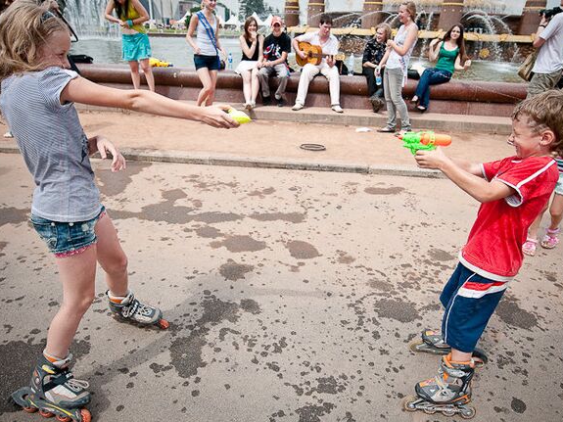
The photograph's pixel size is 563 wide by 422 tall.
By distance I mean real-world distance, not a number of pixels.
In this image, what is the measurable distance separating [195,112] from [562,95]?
1.73 metres

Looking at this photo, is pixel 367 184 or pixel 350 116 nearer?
pixel 367 184

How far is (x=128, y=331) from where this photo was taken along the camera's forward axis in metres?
2.53

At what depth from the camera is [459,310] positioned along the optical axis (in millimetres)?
1978

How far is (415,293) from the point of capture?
3.01 meters

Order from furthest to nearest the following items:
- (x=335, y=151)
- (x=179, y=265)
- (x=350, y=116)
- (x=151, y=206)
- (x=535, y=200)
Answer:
(x=350, y=116) → (x=335, y=151) → (x=151, y=206) → (x=179, y=265) → (x=535, y=200)

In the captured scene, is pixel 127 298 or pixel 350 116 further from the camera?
pixel 350 116

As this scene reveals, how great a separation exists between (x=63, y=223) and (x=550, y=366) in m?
2.88

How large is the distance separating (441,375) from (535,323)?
1.12 meters

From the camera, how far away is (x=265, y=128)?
7600 mm

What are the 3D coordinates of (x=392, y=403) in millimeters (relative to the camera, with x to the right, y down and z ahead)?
(604, 1053, 2090)

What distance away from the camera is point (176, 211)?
4191mm

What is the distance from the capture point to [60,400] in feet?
6.29

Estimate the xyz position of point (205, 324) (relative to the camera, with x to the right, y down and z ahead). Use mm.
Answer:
(-520, 772, 2613)

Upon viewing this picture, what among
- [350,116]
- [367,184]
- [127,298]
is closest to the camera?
[127,298]

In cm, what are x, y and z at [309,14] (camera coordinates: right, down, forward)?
(248, -1721, 3351)

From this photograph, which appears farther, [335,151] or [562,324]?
[335,151]

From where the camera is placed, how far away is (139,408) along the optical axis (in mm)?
1999

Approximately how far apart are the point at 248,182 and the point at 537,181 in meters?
3.66

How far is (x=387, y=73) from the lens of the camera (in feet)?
23.0

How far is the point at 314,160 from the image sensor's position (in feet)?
18.4

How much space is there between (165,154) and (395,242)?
356 cm

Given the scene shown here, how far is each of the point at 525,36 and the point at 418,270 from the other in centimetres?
2961
